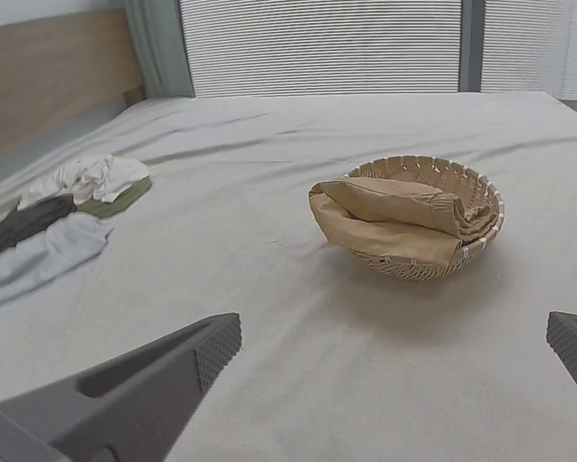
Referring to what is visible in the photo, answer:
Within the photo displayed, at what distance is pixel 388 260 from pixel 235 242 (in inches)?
11.79

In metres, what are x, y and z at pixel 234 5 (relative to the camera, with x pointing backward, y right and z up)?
(-1.348, -0.312, 1.014)

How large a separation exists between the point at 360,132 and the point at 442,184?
408 mm

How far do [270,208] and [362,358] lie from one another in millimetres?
369

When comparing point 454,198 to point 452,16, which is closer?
point 454,198

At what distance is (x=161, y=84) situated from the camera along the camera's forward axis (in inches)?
60.91

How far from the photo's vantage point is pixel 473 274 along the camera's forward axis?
0.430 meters

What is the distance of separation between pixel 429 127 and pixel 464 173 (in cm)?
43.3

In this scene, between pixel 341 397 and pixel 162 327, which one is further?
pixel 162 327

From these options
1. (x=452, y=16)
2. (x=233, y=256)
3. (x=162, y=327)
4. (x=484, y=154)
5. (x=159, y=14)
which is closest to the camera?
(x=162, y=327)

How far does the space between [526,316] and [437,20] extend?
1.346 metres

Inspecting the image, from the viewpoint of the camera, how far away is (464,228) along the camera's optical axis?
0.382 meters

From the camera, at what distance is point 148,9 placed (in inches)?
51.45

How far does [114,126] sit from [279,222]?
105.7cm

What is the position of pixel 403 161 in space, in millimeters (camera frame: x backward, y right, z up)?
(-590, 214, 128)

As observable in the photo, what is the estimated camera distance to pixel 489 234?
15.02 inches

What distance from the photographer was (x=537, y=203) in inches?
20.31

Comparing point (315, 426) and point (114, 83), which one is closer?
point (315, 426)

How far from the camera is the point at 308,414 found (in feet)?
1.129

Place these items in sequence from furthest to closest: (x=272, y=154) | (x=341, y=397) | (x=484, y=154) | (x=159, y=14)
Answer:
(x=159, y=14) → (x=272, y=154) → (x=484, y=154) → (x=341, y=397)

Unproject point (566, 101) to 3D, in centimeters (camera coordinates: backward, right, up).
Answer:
(-105.5, 123.8, 54.4)

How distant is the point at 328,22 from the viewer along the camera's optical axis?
128.1 centimetres

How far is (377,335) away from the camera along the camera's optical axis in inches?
15.56
